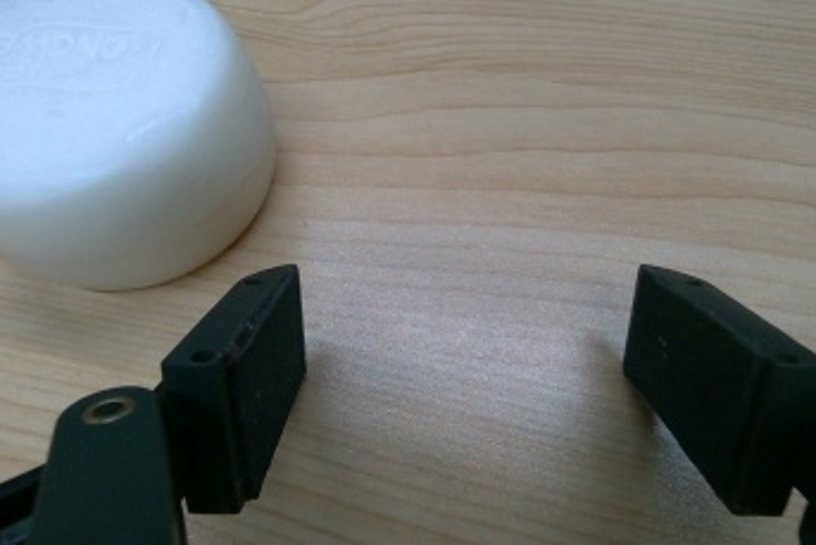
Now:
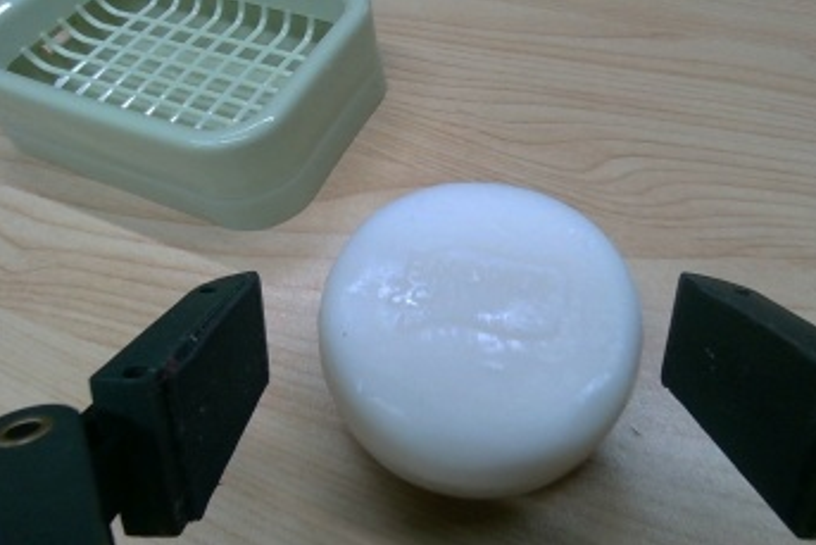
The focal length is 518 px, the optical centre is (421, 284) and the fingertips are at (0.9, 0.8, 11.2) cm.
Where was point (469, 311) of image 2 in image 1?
[49, 77]
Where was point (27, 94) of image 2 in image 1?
out of view
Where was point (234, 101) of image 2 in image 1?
out of view
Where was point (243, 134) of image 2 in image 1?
out of view
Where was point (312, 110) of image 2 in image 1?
out of view
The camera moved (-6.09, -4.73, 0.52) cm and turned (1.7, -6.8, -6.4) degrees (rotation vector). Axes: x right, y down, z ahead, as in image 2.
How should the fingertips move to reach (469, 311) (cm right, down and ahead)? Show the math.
Match in image 1: (49, 77)
Lens distortion: small
Without the rotation = (49, 77) rotated by (-1.7, 6.8, 6.4) degrees = (161, 75)
Parallax in x = 161 - 469 = -308 px
Pixels from centre = 161 - 421 = -260 px
Depth = (focal length * move right - pixels from centre * move ahead) / parallax = (518 * (-6.09) - (-260) * 0.52) / (-308) = (-3154.62 - (-135.2)) / (-308) = -3019.42 / (-308) = 9.8 cm
Right of the camera = (x - centre x) * depth / focal length = (469 - 421) * 9.8 / 518 = 0.9 cm
Down from the camera = (y - centre y) * depth / focal length = (311 - 284) * 9.8 / 518 = 0.5 cm
Offset = (right, down, depth) - fingertips = (0.9, 0.5, 9.8) - (0.9, 0.8, 11.2) = (0.0, -0.3, -1.4) cm
If I closed now, would that point be between the fingertips? yes
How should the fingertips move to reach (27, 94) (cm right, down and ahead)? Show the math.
Match in image 1: out of view, so can't triangulate
Estimated depth ≈ 14.6 cm
Right of the camera = (x - centre x) * depth / focal length = (27 - 421) * 14.6 / 518 = -11.1 cm
Down from the camera = (y - centre y) * depth / focal length = (94 - 284) * 14.6 / 518 = -5.4 cm
Offset = (right, down, depth) - fingertips = (-11.1, -5.4, 14.6) - (0.9, 0.8, 11.2) = (-12.0, -6.2, 3.4) cm
If I closed now, would that point be between the fingertips? no
